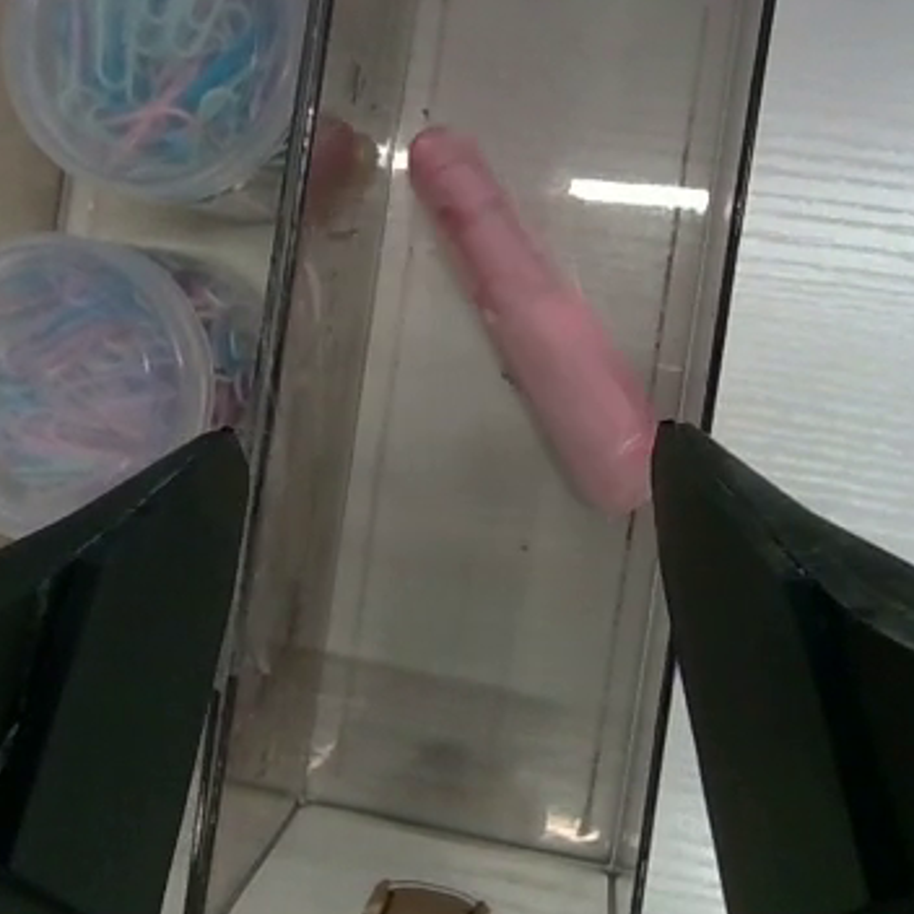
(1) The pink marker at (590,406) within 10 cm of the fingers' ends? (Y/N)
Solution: Y
